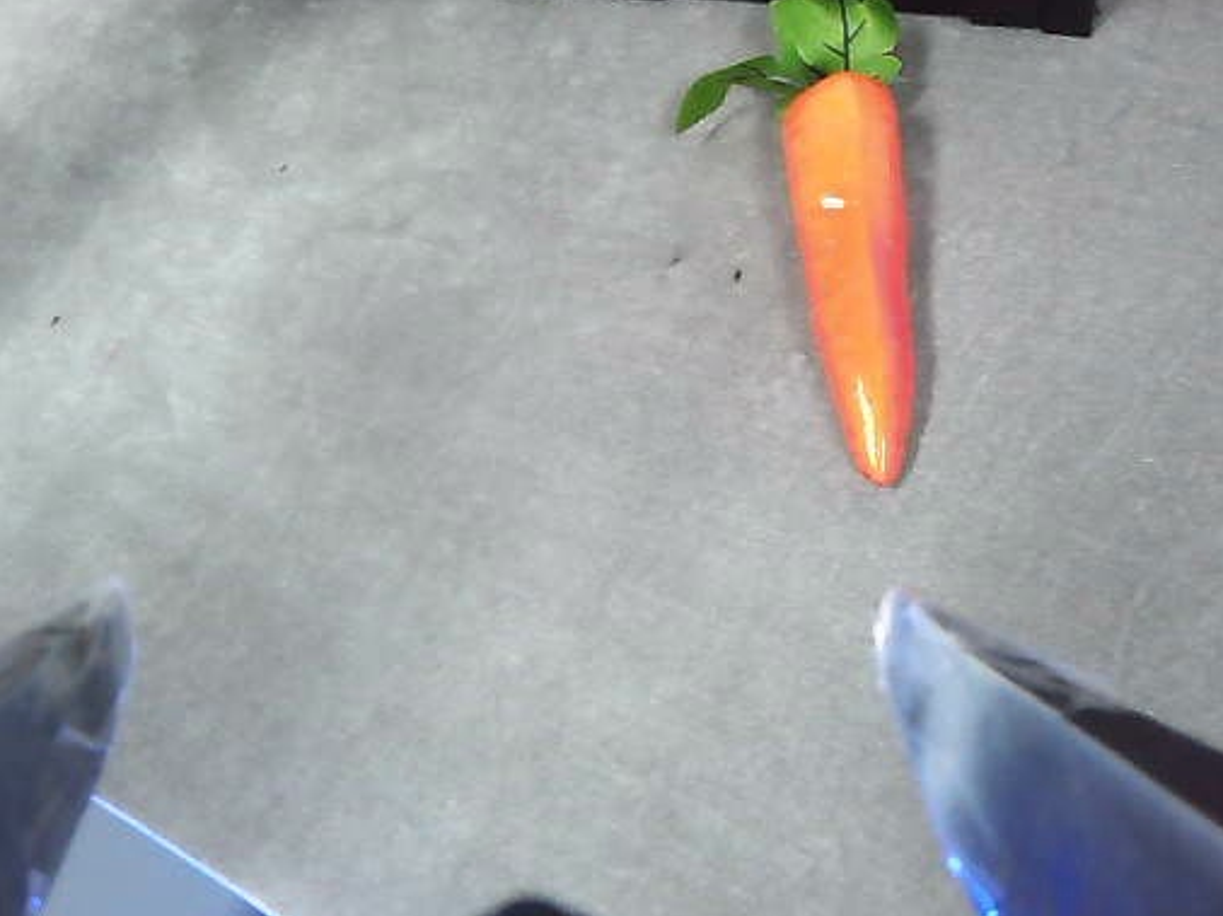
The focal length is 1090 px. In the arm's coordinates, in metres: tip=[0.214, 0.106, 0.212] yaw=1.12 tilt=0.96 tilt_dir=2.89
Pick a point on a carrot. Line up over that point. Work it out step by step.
Carrot: at (830, 73)
Going straight down, the gripper lands at: (706, 887)
Offset right in the picture ~ 0.069 m
Offset up in the picture ~ 0.254 m
Picture right, in the arm's axes = (cos(yaw), sin(yaw)) = (cos(1.12), sin(1.12)) = (0.436, 0.900)
Picture up, in the arm's axes = (-sin(yaw), cos(yaw)) = (-0.900, 0.436)
Move = offset right * picture right + offset up * picture up = 0.069 * (0.436, 0.900) + 0.254 * (-0.900, 0.436) = (-0.199, 0.173) m
Target = tip + move = (0.214, 0.106) + (-0.199, 0.173) = (0.015, 0.279) m
Distance to move = sqrt((-0.199)**2 + 0.173**2) = 0.264 m
Lined up already (within 0.02 m)? 0.264 >= 0.02, so no
